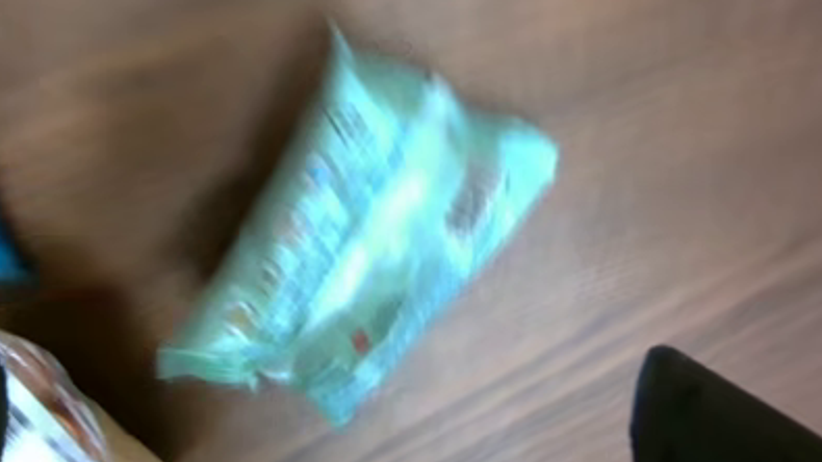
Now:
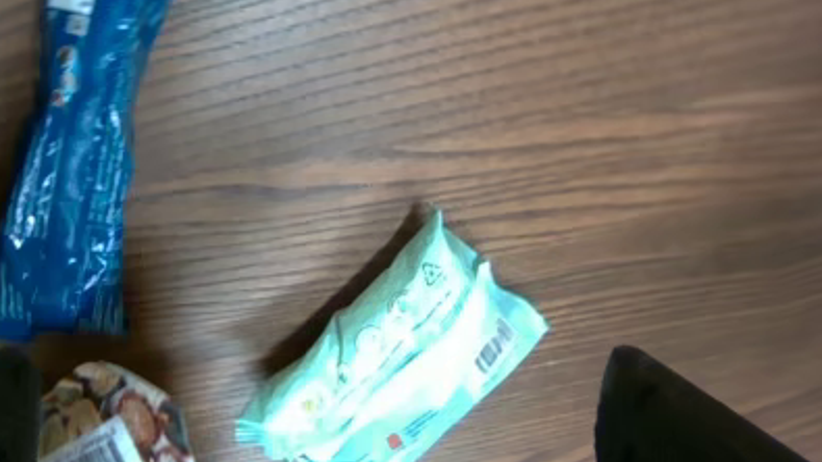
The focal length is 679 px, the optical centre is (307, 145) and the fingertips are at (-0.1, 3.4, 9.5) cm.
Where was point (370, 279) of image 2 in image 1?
[277, 148]
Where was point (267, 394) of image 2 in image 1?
[187, 312]
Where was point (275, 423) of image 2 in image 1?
[205, 344]
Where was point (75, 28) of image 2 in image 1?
out of view
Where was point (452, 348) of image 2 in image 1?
[402, 210]
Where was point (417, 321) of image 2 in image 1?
[338, 186]
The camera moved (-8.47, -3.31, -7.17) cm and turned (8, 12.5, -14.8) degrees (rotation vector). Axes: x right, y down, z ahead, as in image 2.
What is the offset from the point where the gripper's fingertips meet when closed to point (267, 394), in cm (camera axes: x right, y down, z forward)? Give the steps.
Match in image 1: (187, 312)
Lens distortion: small
Without the rotation = (187, 312) rotated by (-8, -12.5, 14.8) degrees = (-40, 371)
Disparity in x = -40 - 267 = -307 px
Pixels from centre = -40 - 307 = -347 px
Depth = (focal length · move right - pixels from centre · move ahead) / disparity = (679 · (-8.47) - (-347) · (-7.17)) / (-307) = (-5751.13 - 2487.99) / (-307) = -8239.12 / (-307) = 26.8 cm
Right of the camera = (x - centre x) · depth / focal length = (267 - 307) · 26.8 / 679 = -1.6 cm
Down from the camera = (y - centre y) · depth / focal length = (394 - 145) · 26.8 / 679 = 9.8 cm
From the fingertips = (right, down, depth) - fingertips = (-1.6, 9.8, 26.8) - (-0.1, 3.4, 9.5) = (-1.5, 6.4, 17.3) cm
Would the fingertips close on that exact spot? no
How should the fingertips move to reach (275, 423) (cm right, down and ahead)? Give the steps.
Match in image 1: (205, 344)
Lens distortion: small
Without the rotation = (205, 344) rotated by (-8, -12.5, 14.8) degrees = (-31, 412)
Disparity in x = -31 - 275 = -306 px
Pixels from centre = -31 - 307 = -338 px
Depth = (focal length · move right - pixels from centre · move ahead) / disparity = (679 · (-8.47) - (-338) · (-7.17)) / (-306) = (-5751.13 - 2423.46) / (-306) = -8174.59 / (-306) = 26.7 cm
Right of the camera = (x - centre x) · depth / focal length = (275 - 307) · 26.7 / 679 = -1.3 cm
Down from the camera = (y - centre y) · depth / focal length = (423 - 145) · 26.7 / 679 = 10.9 cm
From the fingertips = (right, down, depth) - fingertips = (-1.3, 10.9, 26.7) - (-0.1, 3.4, 9.5) = (-1.2, 7.5, 17.2) cm
Would the fingertips close on that exact spot? no
